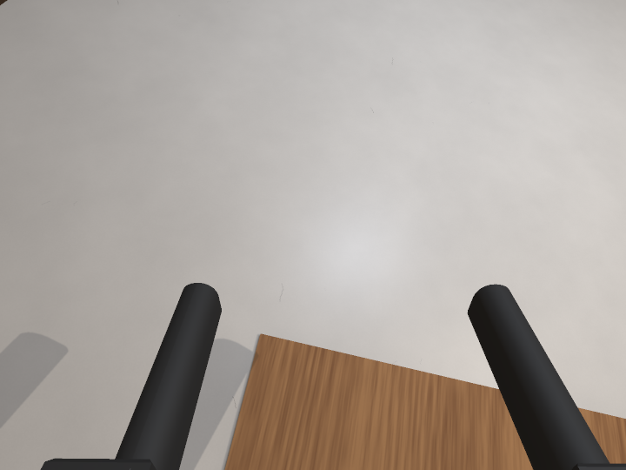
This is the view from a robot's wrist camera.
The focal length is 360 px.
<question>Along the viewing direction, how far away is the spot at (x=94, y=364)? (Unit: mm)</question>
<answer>192 millimeters.</answer>
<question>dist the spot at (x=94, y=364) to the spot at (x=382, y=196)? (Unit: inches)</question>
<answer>8.1 inches.</answer>
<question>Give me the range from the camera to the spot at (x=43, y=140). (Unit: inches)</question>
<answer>9.6 inches.</answer>
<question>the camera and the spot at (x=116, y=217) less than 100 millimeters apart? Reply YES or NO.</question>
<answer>NO.</answer>
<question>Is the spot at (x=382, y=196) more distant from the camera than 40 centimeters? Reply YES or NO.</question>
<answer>NO.</answer>
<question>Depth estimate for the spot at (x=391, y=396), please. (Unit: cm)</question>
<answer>20.4 centimeters.</answer>
